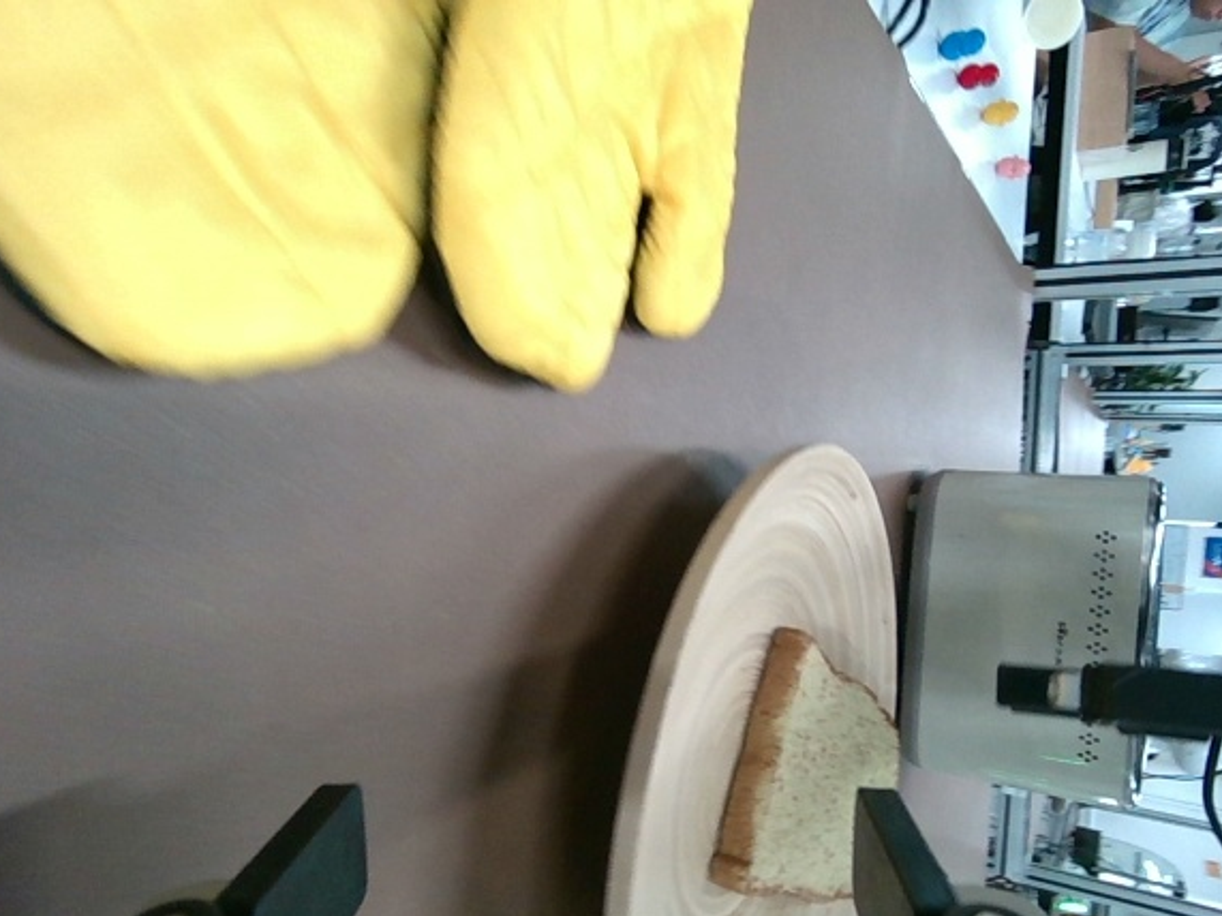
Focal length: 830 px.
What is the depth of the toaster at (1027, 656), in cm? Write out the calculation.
True size ~ 23.5 cm
Edge pixels: (1019, 786), (1039, 476)
Apparent size = sqrt((1039 - 1019)**2 + (786 - 476)**2) = 311 px
Depth = focal length * true size / apparent size = 830 * 23.5 / 311 = 62.7 cm
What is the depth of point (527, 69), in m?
0.19
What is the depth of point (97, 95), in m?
0.12
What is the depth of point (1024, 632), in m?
0.61
